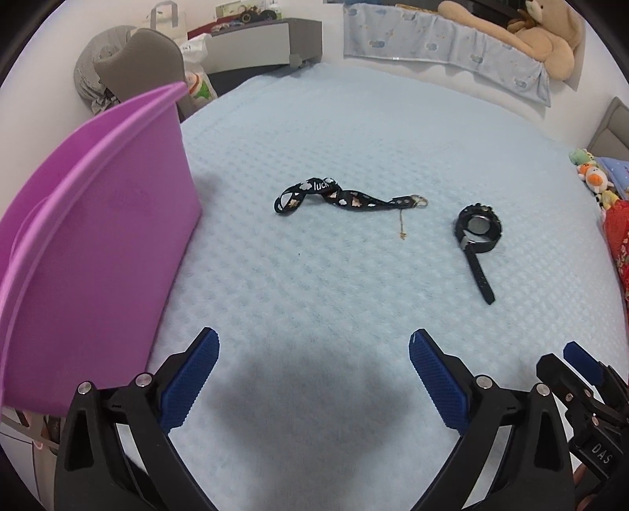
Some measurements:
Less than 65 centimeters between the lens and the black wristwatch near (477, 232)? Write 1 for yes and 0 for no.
1
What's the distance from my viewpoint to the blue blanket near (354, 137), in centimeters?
42.2 centimeters or so.
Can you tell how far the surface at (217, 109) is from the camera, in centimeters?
The depth is 54.2 centimeters.
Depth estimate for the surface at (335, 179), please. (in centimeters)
About 34.5 centimeters.
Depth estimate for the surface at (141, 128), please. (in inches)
Its depth is about 5.2 inches.
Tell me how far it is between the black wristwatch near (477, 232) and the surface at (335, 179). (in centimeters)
It comes to 22.4 centimeters.
